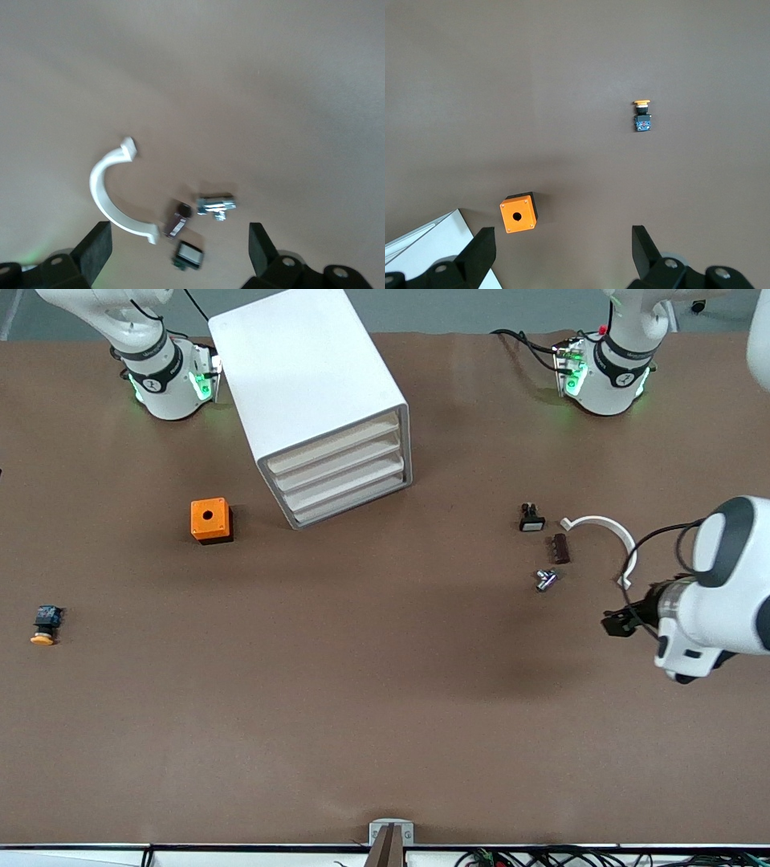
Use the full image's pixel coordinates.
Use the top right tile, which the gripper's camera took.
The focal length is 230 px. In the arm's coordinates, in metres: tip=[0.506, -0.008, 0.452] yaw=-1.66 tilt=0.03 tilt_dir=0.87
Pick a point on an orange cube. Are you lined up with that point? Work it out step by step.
Orange cube: at (518, 212)
Where the gripper would land: (577, 151)
Error right in the picture ≈ -0.144 m
Error up in the picture ≈ -0.143 m
Picture right, in the arm's axes = (cos(yaw), sin(yaw)) = (cos(-1.66), sin(-1.66)) = (-0.089, -0.996)
Picture up, in the arm's axes = (-sin(yaw), cos(yaw)) = (0.996, -0.089)
Move = error right × picture right + error up × picture up = -0.144 × (-0.089, -0.996) + (-0.143) × (0.996, -0.089) = (-0.130, 0.156) m
Goal = tip + move = (0.506, -0.008) + (-0.130, 0.156) = (0.376, 0.148) m
Length of the move = √((-0.130)² + 0.156²) = 0.203 m
Lined up (within 0.02 m)? 0.203 ≥ 0.02, so no
